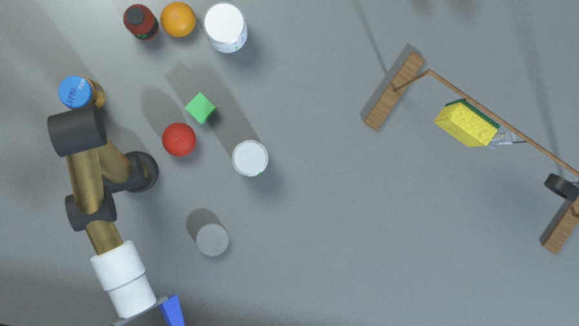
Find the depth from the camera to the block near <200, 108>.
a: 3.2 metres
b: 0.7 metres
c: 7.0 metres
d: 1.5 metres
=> d
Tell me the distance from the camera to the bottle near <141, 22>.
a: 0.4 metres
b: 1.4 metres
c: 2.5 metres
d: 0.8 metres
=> b
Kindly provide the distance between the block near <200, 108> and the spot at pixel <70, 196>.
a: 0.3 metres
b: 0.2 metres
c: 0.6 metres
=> a
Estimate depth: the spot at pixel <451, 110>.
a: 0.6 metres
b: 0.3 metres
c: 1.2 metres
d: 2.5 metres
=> c
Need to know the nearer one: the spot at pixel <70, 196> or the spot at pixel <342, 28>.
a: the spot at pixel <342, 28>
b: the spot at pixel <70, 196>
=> b
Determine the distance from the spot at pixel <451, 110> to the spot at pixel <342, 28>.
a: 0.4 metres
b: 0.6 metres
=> a
